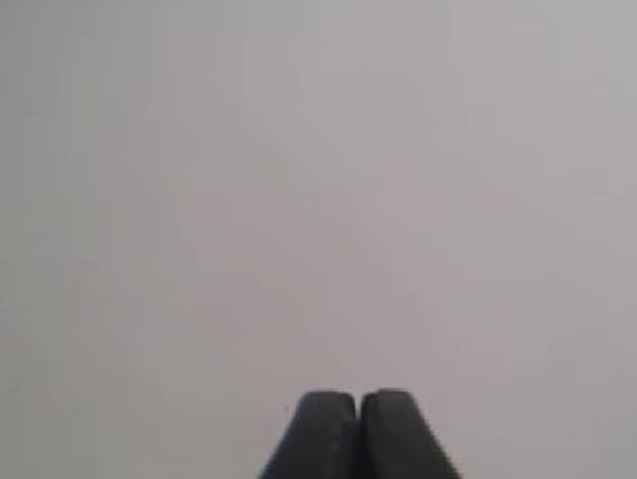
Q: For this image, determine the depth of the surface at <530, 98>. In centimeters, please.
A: It's roughly 66.6 centimeters from the lens.
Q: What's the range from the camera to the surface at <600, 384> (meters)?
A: I'd estimate 0.694 meters.
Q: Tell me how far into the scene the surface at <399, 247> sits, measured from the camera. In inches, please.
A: 28.3 inches or so.
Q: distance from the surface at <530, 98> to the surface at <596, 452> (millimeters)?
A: It comes to 257 millimeters.
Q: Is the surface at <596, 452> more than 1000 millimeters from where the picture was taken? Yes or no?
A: No
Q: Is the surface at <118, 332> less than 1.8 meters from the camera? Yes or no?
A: Yes
